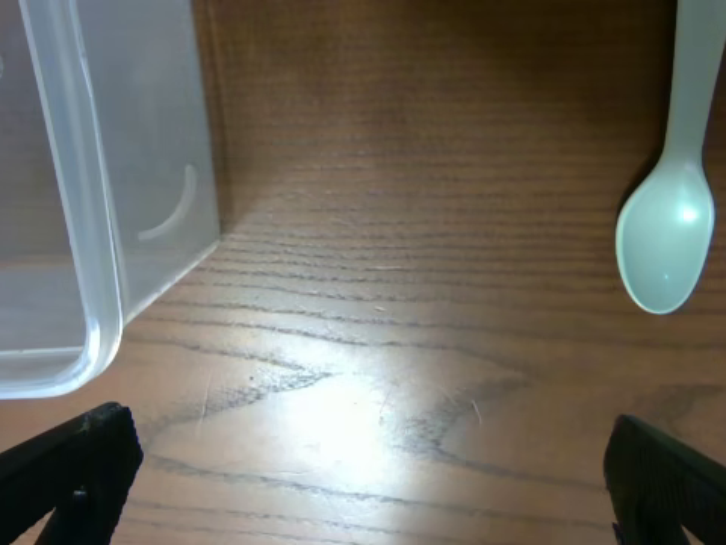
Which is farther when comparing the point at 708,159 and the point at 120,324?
the point at 708,159

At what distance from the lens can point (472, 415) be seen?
0.213 m

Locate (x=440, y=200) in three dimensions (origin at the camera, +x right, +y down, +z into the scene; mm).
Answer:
(30, -28, 190)

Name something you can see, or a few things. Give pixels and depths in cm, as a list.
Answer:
- mint green spoon (667, 241): 17.8 cm

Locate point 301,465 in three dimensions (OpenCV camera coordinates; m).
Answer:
(-0.029, 0.090, 0.229)

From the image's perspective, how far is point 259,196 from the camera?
19.6cm

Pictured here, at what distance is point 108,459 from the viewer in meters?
0.087

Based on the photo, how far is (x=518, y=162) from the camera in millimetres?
183

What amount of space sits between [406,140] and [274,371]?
113 millimetres

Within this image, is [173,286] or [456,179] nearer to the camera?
[456,179]

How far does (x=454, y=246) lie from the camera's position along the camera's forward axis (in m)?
0.194

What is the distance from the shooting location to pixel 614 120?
176 millimetres

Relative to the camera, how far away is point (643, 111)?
0.174 metres

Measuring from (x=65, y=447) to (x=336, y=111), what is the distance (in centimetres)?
14.4

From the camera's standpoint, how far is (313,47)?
0.179 m

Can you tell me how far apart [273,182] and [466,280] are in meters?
0.086

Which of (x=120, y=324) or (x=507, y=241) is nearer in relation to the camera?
(x=120, y=324)

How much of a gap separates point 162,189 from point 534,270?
14.7cm
